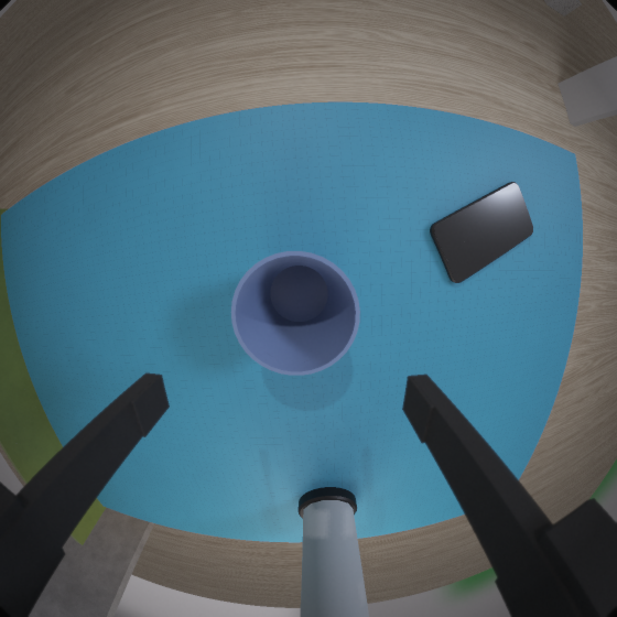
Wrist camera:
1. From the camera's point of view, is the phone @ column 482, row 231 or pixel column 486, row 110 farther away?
pixel column 486, row 110
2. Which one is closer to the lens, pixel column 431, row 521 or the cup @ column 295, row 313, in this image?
the cup @ column 295, row 313
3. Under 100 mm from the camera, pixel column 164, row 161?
no
